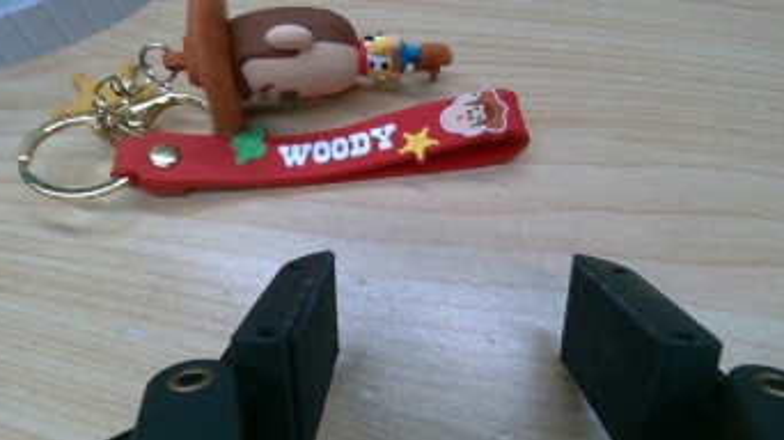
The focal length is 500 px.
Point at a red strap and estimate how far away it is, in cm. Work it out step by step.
Position in the image: (461, 131)
Opposite edges: (115, 176), (522, 123)
Span in pixels = sqrt((522 - 115)^2 + (176 - 123)^2) = 410 px
Actual span: about 10.6 cm
Distance from the camera = focal length * actual span / span in pixels = 500 * 10.6 / 410 = 12.9 cm
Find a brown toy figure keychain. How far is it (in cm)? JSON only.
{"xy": [278, 51], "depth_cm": 12.5}
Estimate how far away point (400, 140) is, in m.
0.132
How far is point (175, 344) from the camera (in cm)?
11.6
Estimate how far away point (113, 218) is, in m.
0.134
